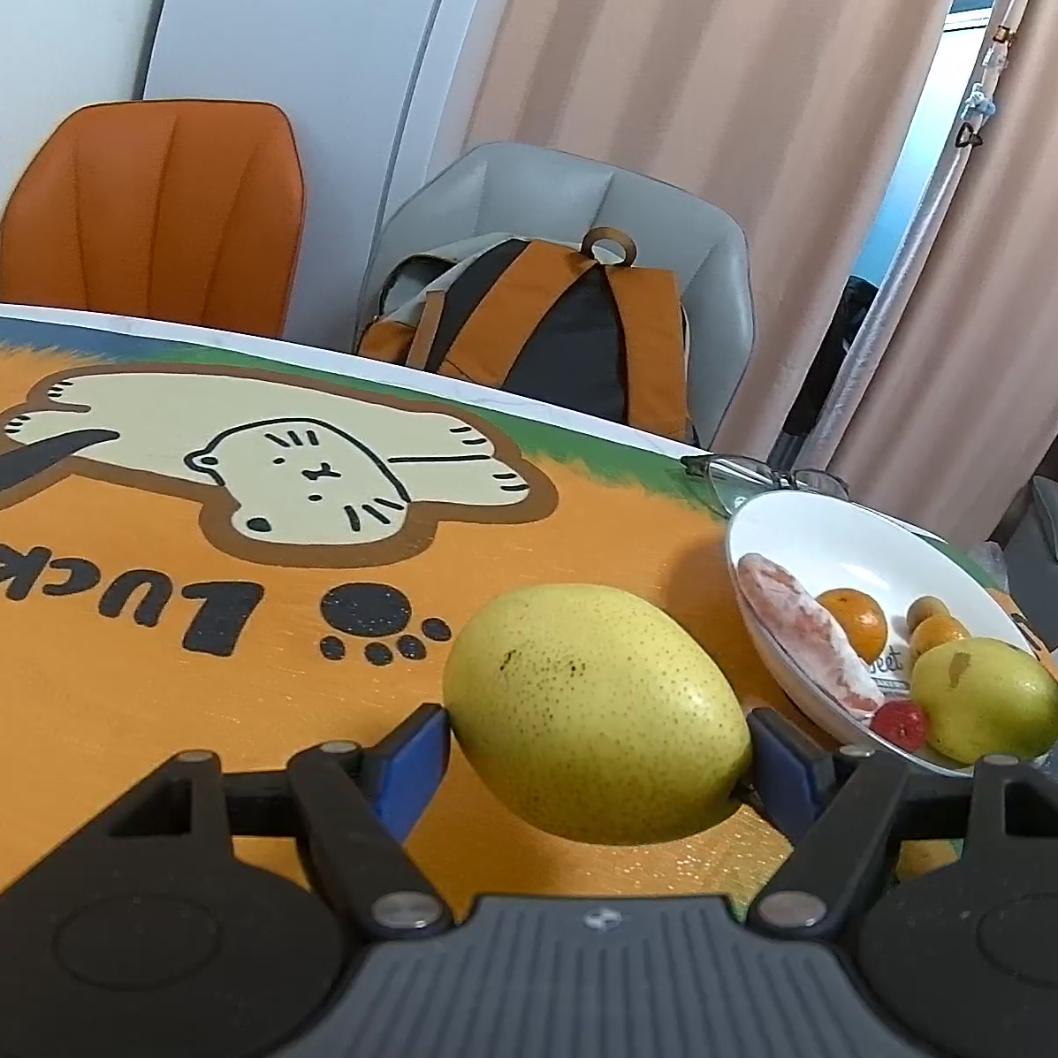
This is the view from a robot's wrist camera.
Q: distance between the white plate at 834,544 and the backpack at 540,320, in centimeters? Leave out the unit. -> 42.1
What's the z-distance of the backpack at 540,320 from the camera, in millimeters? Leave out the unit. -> 654
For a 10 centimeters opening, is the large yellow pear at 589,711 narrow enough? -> yep
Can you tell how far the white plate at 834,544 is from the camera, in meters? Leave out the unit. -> 0.374
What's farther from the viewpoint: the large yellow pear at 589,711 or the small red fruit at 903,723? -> small red fruit
